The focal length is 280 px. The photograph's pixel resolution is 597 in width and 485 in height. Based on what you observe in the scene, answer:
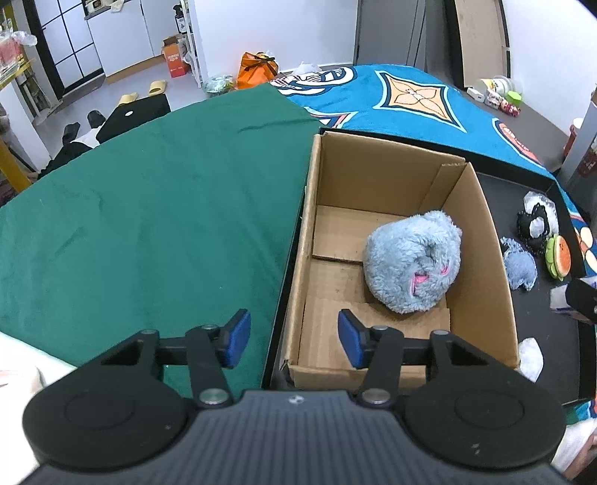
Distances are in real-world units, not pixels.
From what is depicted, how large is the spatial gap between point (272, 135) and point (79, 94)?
2.71 m

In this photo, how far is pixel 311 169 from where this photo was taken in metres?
0.20

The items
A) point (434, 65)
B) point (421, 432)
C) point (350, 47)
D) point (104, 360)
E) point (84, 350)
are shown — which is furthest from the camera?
point (350, 47)

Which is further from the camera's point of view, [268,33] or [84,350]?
[268,33]

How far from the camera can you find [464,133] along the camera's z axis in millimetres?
393

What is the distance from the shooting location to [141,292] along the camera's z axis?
26.2 centimetres

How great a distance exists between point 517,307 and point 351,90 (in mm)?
456

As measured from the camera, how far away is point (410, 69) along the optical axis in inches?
20.63

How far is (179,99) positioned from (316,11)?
90.1 centimetres

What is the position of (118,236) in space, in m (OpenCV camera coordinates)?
(-0.227, -0.016, 0.304)

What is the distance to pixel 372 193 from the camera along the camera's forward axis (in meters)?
0.27

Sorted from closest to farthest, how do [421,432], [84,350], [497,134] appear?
[421,432]
[84,350]
[497,134]

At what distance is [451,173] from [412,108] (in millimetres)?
288

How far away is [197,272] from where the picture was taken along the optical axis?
27.3cm

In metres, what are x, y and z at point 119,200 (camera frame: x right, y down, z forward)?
(-0.252, -0.070, 0.338)

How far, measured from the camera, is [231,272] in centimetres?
27.2

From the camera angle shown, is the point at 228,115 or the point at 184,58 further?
the point at 184,58

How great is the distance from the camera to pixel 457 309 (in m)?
0.21

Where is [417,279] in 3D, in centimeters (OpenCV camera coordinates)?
(9.5, 2.4, 20.0)

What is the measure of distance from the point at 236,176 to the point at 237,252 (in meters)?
0.12

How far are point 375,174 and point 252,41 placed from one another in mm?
1279

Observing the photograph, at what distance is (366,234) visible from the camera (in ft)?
0.89

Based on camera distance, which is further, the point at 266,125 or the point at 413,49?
the point at 413,49
